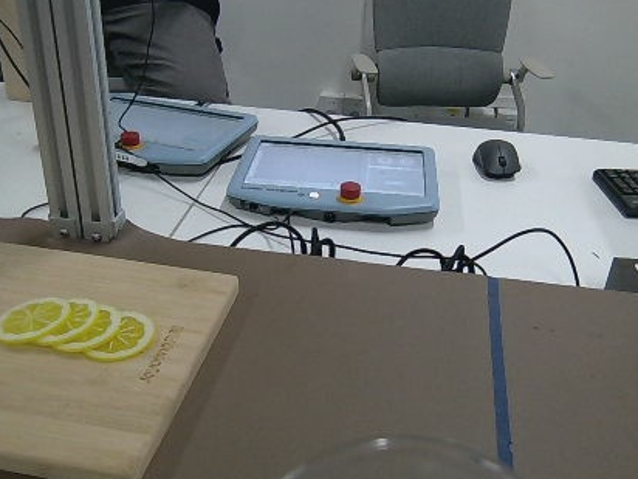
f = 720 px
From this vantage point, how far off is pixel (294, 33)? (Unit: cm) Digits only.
252.5

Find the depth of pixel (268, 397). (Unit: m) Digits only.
0.533

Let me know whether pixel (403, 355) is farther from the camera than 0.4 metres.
yes

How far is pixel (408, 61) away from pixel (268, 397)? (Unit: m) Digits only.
1.857

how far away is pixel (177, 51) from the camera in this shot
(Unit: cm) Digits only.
150.4

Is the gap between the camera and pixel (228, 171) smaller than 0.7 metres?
no

